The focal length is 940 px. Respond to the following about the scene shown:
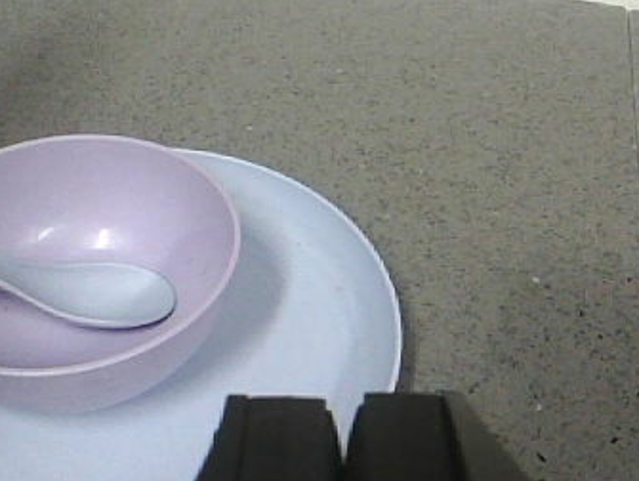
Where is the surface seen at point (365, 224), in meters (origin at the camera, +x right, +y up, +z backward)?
(0.023, 0.008, -0.465)

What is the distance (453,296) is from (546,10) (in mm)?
290

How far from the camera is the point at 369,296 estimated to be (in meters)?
0.403

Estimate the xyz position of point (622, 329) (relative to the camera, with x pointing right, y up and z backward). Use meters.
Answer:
(0.136, -0.040, -0.423)

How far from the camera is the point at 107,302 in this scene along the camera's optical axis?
40.3 cm

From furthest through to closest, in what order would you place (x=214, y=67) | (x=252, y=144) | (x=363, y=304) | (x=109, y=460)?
(x=214, y=67) > (x=252, y=144) > (x=363, y=304) > (x=109, y=460)

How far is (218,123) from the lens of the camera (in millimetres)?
523

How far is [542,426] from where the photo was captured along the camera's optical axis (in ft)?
1.251

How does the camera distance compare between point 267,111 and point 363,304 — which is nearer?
point 363,304

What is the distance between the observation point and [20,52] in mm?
569

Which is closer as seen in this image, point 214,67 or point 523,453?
point 523,453

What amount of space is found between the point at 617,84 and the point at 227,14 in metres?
0.251

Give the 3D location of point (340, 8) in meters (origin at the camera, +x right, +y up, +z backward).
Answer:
(0.014, 0.155, -0.626)

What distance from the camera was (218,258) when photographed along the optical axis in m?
0.386

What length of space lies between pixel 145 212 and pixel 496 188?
0.186 meters

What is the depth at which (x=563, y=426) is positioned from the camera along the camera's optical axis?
0.382 meters

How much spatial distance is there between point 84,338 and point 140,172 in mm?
76

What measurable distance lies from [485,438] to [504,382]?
0.994 ft

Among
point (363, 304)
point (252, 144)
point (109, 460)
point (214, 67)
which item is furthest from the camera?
point (214, 67)

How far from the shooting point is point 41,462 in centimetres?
34.9

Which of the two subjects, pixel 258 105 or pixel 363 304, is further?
pixel 258 105

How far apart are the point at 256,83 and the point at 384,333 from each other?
225 mm

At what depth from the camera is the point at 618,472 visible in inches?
14.49
